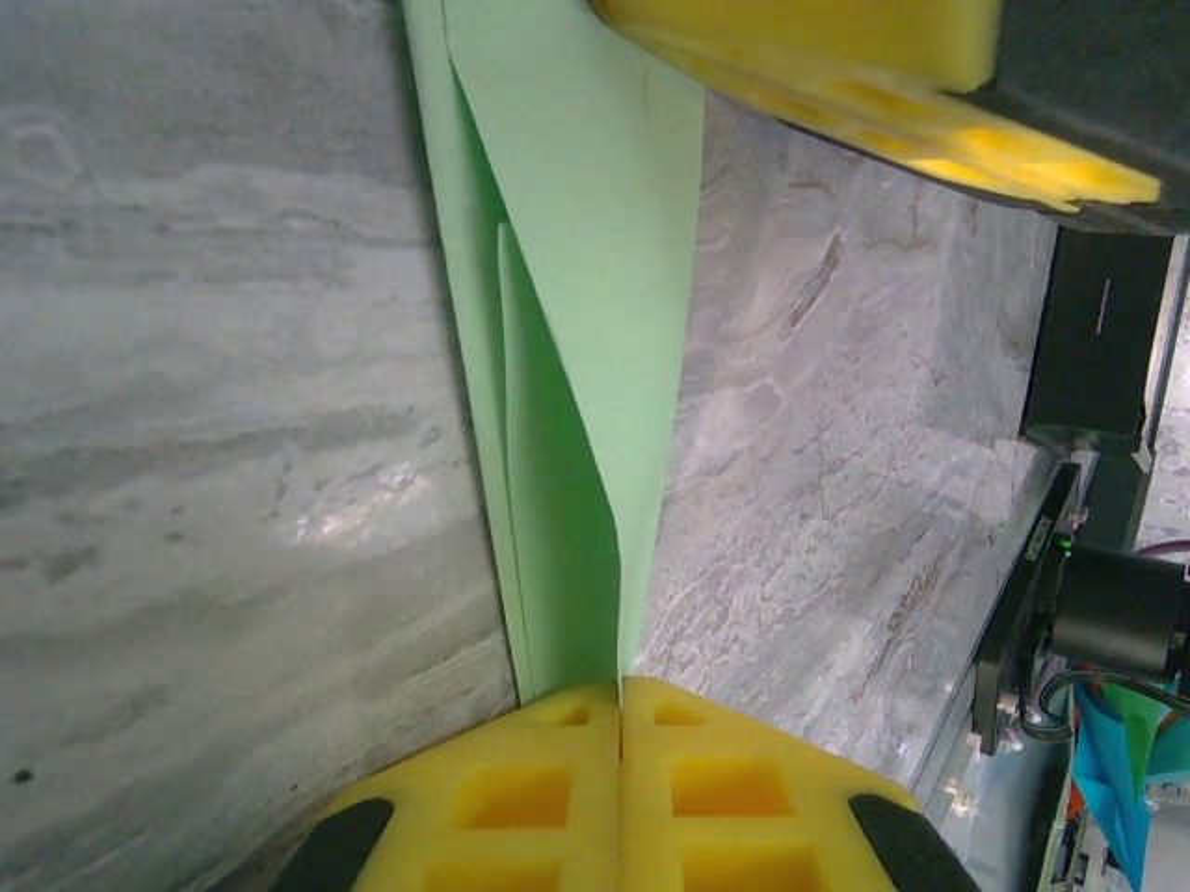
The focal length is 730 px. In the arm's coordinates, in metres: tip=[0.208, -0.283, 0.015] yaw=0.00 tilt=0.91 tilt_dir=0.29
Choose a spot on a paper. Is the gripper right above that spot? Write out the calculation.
Paper: at (579, 279)
Spot straight below the gripper: (584, 707)
Offset right in the picture ≈ -0.005 m
Offset up in the picture ≈ 0.055 m
Picture right, in the arm's axes = (cos(yaw), sin(yaw)) = (cos(0.00), sin(0.00)) = (1.000, 0.000)
Picture up, in the arm's axes = (-sin(yaw), cos(yaw)) = (0.000, 1.000)
Move = offset right × picture right + offset up × picture up = -0.005 × (1.000, 0.000) + 0.055 × (0.000, 1.000) = (-0.005, 0.055) m
New position = tip + move = (0.208, -0.283) + (-0.005, 0.055) = (0.203, -0.228) m
Distance to move = √((-0.005)² + 0.055²) = 0.055 m
Lined up (within 0.02 m)? 0.055 ≥ 0.02, so no
